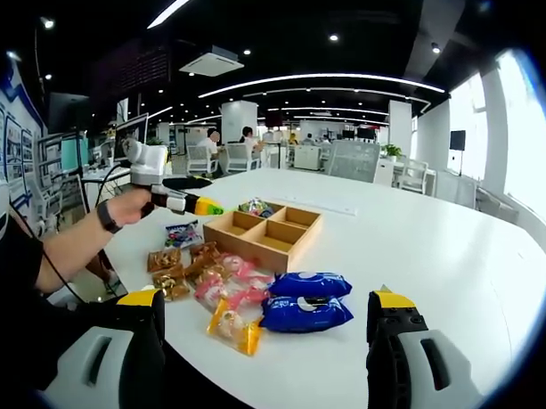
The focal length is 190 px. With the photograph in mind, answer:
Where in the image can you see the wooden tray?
[283, 250]

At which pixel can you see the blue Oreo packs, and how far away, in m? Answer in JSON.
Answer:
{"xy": [305, 299], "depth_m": 0.206}

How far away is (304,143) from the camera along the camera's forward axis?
5373 mm

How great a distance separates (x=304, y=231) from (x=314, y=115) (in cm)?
588.8

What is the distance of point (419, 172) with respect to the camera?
239.4 cm

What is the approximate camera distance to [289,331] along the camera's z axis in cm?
20.0

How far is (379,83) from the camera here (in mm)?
3458

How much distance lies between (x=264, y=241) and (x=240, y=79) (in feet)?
16.485

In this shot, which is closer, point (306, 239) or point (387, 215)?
point (306, 239)

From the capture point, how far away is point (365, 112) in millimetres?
5022

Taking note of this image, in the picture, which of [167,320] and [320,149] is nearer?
[167,320]

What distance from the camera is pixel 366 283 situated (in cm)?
27.7

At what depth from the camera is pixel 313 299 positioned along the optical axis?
0.679 ft

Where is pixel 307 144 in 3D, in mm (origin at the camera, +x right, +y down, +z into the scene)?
(1039, -1776, 5332)

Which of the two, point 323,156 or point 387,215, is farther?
point 323,156

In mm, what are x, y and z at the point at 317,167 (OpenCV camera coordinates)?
(1346, -1130, 5490)

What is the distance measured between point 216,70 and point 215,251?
12.538 feet

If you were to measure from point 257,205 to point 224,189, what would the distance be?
378mm

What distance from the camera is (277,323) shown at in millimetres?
188
